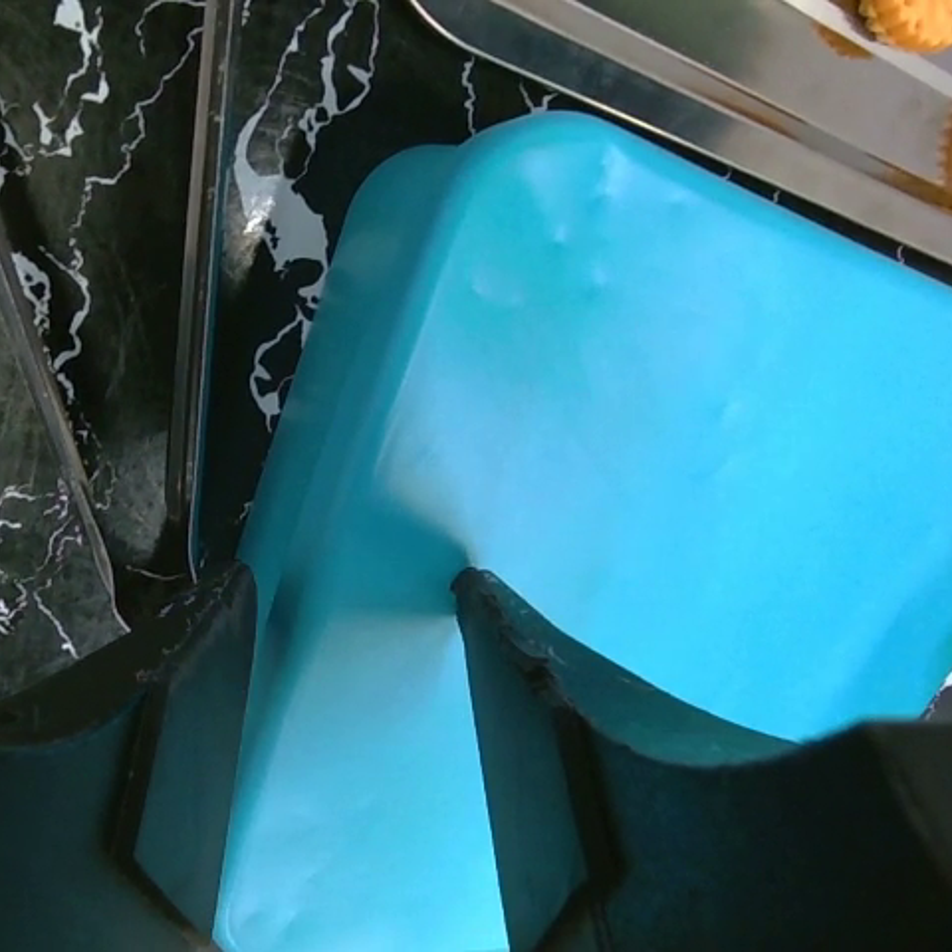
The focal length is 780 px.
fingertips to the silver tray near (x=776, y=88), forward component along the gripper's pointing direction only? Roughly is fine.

12 centimetres

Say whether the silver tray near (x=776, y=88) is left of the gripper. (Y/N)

N

